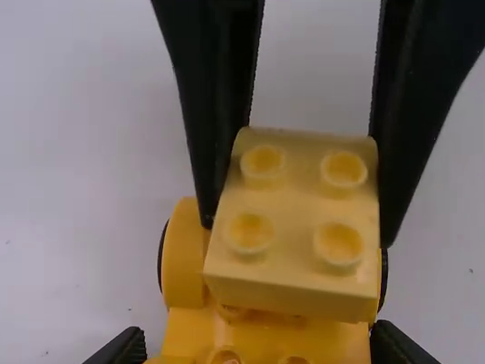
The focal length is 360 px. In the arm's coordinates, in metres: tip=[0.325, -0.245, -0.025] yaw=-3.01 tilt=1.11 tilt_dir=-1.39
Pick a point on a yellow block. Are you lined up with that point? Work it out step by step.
Yellow block: at (294, 248)
Spot straight below the gripper: (256, 344)
Gap right in the picture ≈ 0.011 m
Gap up in the picture ≈ 0.007 m
Picture right, in the arm's axes = (cos(yaw), sin(yaw)) = (cos(-3.01), sin(-3.01)) = (-0.991, -0.131)
Picture up, in the arm's axes = (-sin(yaw), cos(yaw)) = (0.131, -0.991)
Move = gap right × picture right + gap up × picture up = 0.011 × (-0.991, -0.131) + 0.007 × (0.131, -0.991) = (-0.010, -0.008) m
New position = tip + move = (0.325, -0.245) + (-0.010, -0.008) = (0.315, -0.253) m
Length of the move = √((-0.010)² + (-0.008)²) = 0.013 m
Lined up (within 0.02 m)? 0.013 < 0.02, so yes
